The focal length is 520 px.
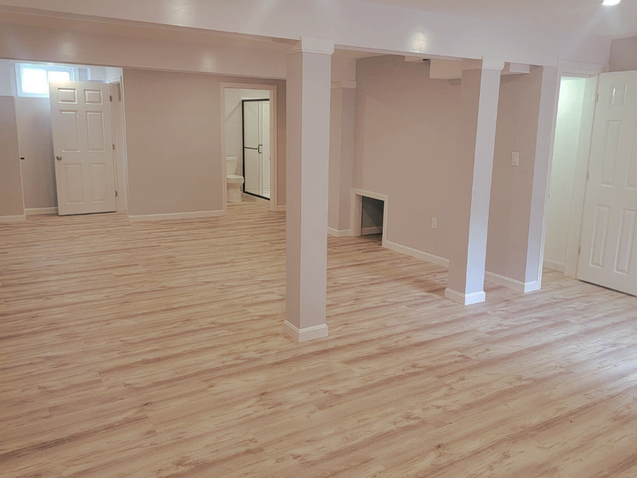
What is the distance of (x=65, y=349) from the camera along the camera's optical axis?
11.9 ft

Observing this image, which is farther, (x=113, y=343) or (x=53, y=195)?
(x=53, y=195)

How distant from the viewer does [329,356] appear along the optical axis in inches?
139

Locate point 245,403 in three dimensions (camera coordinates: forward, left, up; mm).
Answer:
(2941, 407, -926)

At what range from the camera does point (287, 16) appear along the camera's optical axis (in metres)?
3.30

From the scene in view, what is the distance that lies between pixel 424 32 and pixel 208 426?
309 centimetres

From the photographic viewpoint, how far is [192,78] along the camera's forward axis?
7.97 meters

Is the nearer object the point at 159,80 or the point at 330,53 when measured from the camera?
the point at 330,53

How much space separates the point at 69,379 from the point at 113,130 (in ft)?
20.6

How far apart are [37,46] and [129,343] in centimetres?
323

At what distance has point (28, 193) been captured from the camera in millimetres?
8400

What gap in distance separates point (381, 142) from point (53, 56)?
3654 mm

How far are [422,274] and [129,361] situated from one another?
314 centimetres

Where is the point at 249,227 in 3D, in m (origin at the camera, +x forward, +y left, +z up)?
(7.74, 1.02, 0.17)

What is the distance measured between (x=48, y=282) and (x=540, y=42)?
4996 millimetres

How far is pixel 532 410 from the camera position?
2.88 meters

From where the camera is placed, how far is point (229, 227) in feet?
25.4

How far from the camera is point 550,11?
3727mm

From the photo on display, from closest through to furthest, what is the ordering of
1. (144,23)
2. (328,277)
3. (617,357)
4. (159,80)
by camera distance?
(144,23) → (617,357) → (328,277) → (159,80)

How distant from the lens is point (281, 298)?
4.65 m

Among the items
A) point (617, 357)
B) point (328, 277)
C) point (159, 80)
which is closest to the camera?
point (617, 357)

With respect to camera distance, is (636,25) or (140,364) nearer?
(140,364)

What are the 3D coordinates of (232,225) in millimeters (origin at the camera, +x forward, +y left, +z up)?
(7895, 1290, 207)
